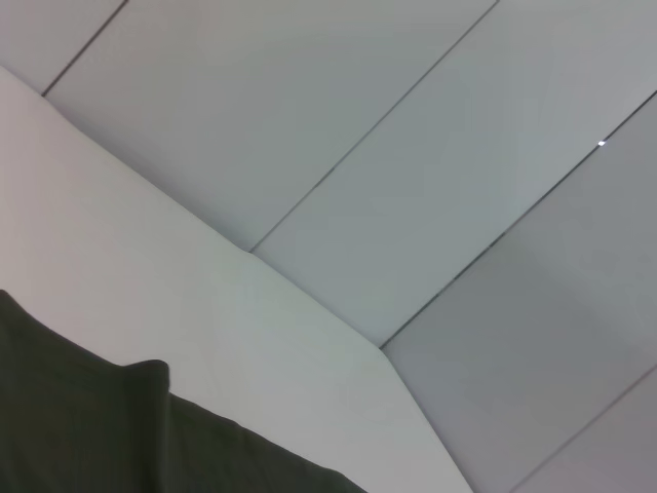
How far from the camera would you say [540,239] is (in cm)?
111.6

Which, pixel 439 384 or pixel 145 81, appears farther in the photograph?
pixel 439 384

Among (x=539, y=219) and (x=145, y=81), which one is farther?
(x=539, y=219)

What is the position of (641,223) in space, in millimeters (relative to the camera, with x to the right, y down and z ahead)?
(511, -44, 1011)

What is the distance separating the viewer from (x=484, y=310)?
3.677ft

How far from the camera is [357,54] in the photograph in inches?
36.92

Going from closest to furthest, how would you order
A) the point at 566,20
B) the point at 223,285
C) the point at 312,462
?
1. the point at 312,462
2. the point at 223,285
3. the point at 566,20

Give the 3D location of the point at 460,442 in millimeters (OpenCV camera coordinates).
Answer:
(226, 313, 1028)

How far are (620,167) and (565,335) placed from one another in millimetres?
314

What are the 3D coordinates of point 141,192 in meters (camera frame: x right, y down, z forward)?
(-0.243, -0.078, 0.845)

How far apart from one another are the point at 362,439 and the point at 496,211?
1.800ft

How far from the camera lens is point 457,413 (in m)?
1.056

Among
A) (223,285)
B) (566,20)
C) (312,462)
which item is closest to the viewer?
(312,462)

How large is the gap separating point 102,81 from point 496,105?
24.18 inches

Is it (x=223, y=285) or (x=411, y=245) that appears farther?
(x=411, y=245)

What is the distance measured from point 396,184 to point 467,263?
0.767 feet

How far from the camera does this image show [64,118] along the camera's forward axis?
83.7cm

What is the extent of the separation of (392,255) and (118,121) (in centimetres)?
51.7

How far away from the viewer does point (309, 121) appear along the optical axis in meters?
0.967

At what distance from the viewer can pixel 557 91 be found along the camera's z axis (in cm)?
105.6

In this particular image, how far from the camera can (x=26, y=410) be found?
360mm

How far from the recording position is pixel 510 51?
100.3 centimetres

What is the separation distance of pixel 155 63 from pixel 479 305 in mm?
679
